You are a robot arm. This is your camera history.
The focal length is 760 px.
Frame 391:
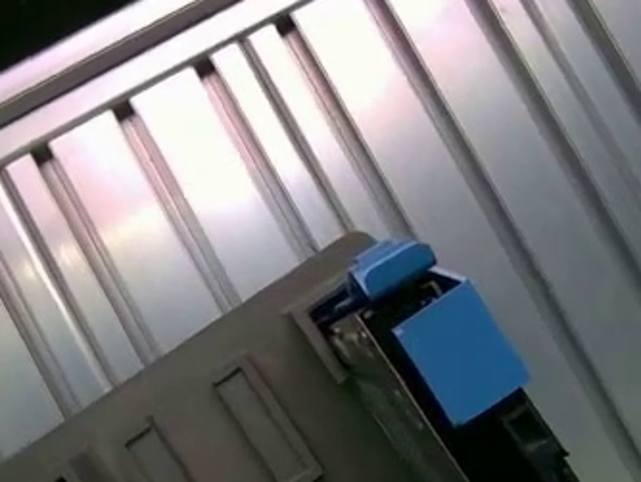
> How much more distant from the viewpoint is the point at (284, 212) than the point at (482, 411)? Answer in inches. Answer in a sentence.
It's 6.3in farther away.
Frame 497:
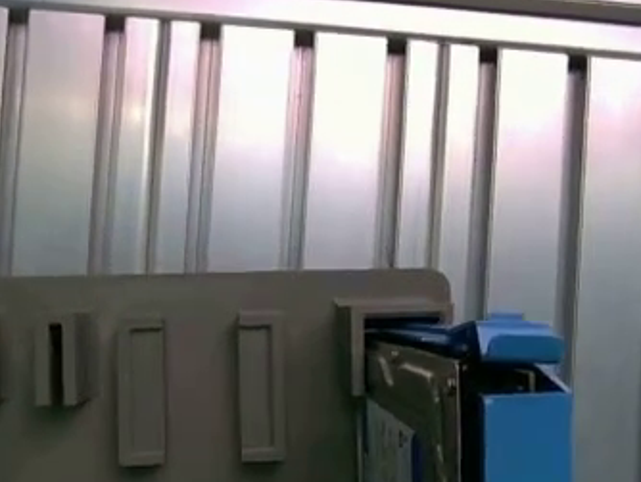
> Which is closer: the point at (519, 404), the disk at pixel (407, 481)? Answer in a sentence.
The point at (519, 404) is the nearer one.
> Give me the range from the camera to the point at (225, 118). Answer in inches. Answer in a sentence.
I'd estimate 12.5in.
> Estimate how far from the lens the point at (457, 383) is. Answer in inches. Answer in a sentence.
The point at (457, 383) sits about 6.6in away.
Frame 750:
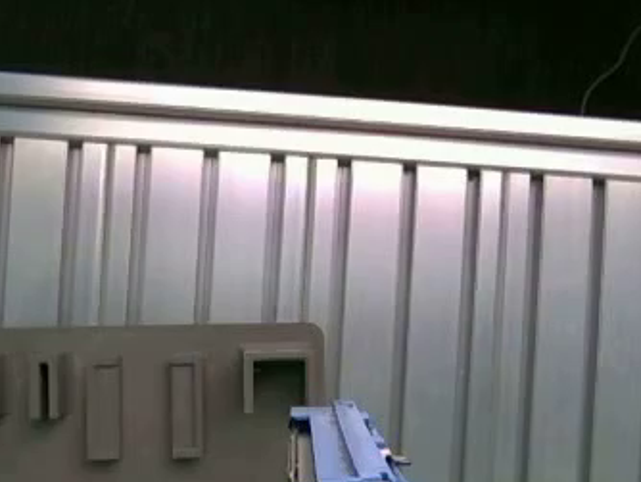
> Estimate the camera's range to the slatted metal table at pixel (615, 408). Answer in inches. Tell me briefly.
Looks like 18.2in.
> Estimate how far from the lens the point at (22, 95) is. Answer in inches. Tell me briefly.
About 17.4in from the camera.
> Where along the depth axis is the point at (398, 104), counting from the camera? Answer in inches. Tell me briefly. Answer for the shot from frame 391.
Depth: 13.1in.
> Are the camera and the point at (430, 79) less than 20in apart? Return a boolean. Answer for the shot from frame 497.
True
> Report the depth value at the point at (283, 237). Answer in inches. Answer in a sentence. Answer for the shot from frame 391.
I'd say 12.7in.
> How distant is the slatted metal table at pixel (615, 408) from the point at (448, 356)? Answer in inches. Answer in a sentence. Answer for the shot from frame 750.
I get 4.3in.
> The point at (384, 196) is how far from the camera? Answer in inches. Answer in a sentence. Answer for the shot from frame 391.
The camera is 12.9in from the point at (384, 196).
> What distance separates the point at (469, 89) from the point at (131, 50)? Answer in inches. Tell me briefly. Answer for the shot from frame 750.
Estimated: 21.7in.
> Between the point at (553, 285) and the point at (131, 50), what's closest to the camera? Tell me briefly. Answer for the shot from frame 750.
Looks like the point at (553, 285).
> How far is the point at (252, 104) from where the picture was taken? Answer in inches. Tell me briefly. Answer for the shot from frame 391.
Roughly 13.0in from the viewpoint.
